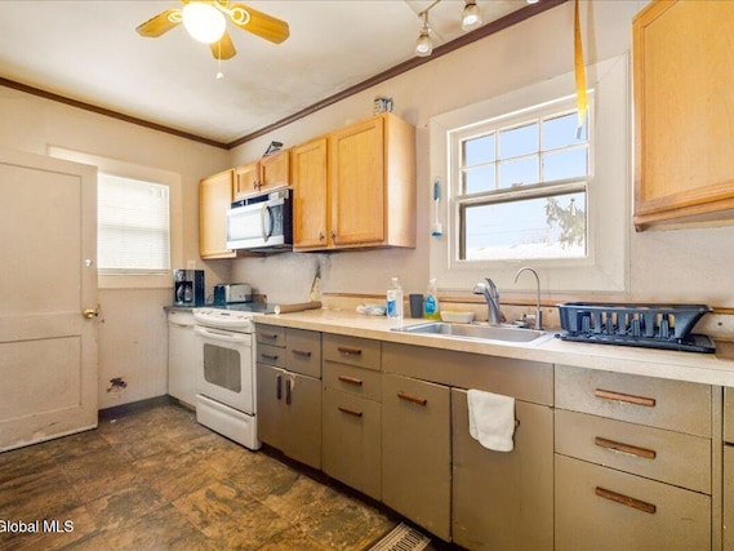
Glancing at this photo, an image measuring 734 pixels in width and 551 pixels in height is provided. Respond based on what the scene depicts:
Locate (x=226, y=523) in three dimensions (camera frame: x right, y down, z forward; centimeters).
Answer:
(-70, 122, 176)

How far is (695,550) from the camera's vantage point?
43.3 inches

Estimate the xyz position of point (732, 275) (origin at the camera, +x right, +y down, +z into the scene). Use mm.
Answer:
(1466, 0, 1510)

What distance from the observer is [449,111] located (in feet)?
7.57

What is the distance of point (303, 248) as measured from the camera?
275 centimetres

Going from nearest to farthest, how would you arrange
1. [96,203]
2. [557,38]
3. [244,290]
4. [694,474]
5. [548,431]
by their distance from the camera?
[694,474] → [548,431] → [557,38] → [96,203] → [244,290]

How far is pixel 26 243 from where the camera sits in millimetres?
2536

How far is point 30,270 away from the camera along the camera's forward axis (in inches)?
100

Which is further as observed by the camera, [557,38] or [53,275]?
[53,275]

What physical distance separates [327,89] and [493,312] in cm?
217

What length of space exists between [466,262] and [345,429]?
47.3 inches

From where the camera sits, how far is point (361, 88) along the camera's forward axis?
9.18ft

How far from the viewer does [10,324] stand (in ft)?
8.12

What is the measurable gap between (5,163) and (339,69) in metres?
2.44

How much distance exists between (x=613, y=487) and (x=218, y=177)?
3.64 m

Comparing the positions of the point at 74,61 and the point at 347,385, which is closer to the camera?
the point at 347,385

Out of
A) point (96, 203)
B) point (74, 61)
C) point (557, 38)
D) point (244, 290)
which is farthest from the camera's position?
point (244, 290)

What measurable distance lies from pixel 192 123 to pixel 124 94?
64 centimetres

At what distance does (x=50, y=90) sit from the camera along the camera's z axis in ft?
9.06

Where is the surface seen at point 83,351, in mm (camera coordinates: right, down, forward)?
(-2247, 602, 2788)

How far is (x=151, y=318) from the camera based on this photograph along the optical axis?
3.37m

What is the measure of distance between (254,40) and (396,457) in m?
2.54

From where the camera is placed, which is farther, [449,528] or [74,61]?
[74,61]
